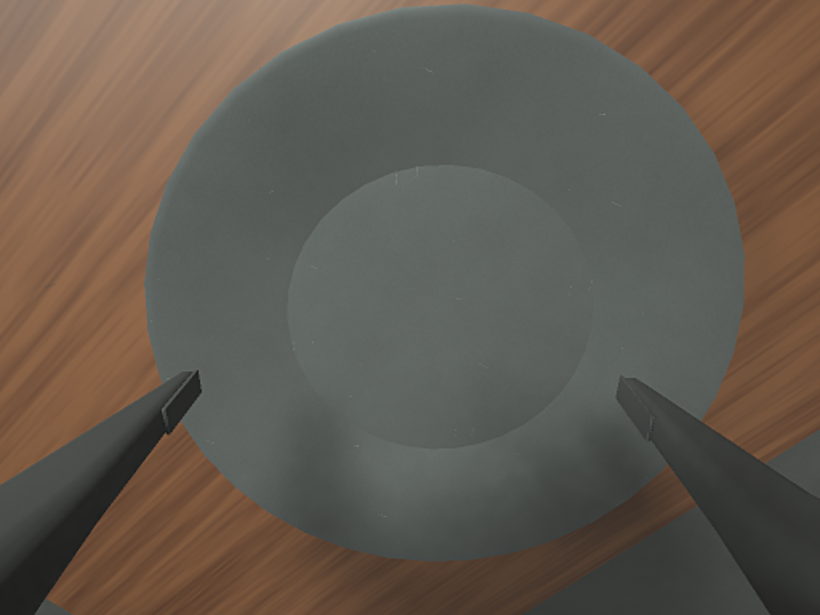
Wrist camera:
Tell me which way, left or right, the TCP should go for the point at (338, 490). Left.
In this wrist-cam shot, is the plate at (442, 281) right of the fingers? Yes.
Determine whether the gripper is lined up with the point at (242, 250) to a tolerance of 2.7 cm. No.
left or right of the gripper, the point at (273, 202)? Left.
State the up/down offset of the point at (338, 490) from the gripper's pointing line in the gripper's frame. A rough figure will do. 8 cm down.
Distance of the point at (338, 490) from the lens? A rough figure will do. About 19 cm.
